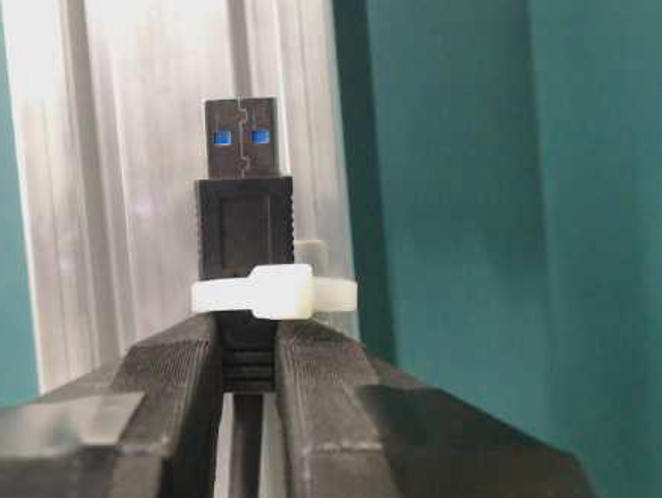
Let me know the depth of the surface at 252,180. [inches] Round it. Close to 6 inches.
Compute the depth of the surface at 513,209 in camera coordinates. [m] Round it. Roughly 0.21 metres.
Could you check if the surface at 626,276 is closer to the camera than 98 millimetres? No
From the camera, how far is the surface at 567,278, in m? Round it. It's about 0.21 metres away.
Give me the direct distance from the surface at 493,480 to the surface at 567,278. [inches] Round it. Looks like 5 inches.
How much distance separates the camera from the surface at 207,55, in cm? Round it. Somewhere near 20 centimetres.
